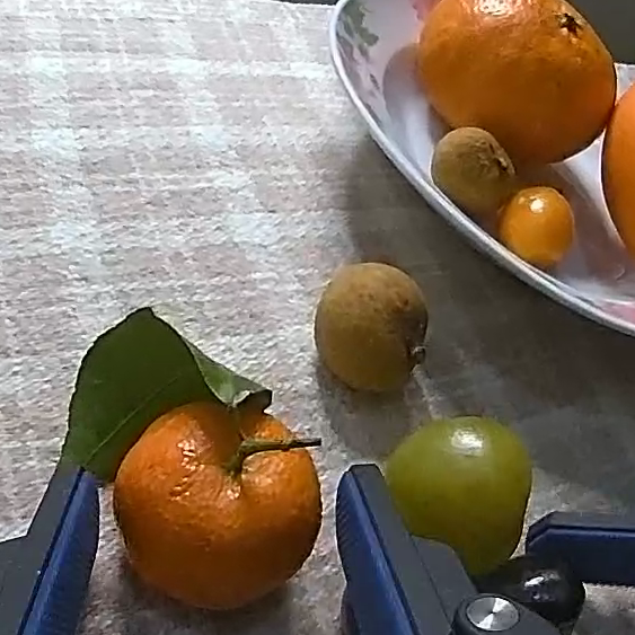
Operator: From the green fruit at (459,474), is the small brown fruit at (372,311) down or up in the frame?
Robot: up
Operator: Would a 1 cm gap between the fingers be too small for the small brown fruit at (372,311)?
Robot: yes
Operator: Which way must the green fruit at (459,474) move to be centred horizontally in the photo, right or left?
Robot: left
